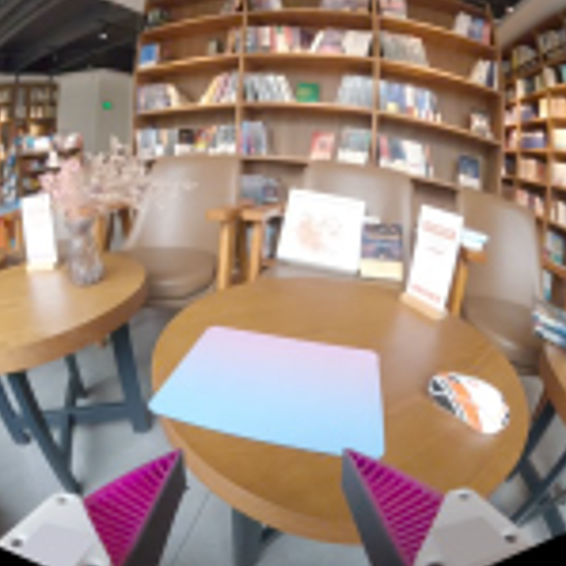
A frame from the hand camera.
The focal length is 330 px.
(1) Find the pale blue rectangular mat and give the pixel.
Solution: (271, 389)
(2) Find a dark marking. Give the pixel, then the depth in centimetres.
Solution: (450, 400), 36.2 cm
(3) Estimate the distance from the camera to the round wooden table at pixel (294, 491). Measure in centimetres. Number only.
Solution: 25.5
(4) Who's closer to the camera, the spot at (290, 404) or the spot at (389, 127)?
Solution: spot at (290, 404)
